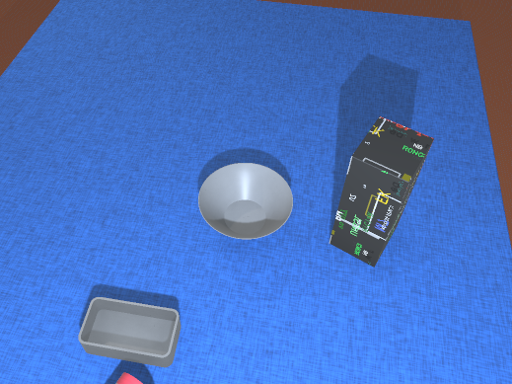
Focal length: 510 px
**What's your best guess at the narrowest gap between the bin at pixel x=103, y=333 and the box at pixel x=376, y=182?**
25.4 cm

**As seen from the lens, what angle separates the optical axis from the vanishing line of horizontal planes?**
53°

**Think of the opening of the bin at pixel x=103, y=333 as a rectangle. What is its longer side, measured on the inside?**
11.6 cm

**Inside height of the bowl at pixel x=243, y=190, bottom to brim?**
4.8 cm

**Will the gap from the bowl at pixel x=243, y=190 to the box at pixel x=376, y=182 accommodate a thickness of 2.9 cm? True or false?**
true

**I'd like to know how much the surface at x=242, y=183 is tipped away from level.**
51°

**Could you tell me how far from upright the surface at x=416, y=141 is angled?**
90°

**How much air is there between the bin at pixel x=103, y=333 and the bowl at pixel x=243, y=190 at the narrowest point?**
12.5 cm

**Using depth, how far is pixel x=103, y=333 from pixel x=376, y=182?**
41.4 cm

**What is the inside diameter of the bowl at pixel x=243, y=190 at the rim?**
14.2 cm

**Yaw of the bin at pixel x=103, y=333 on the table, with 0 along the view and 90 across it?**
85°

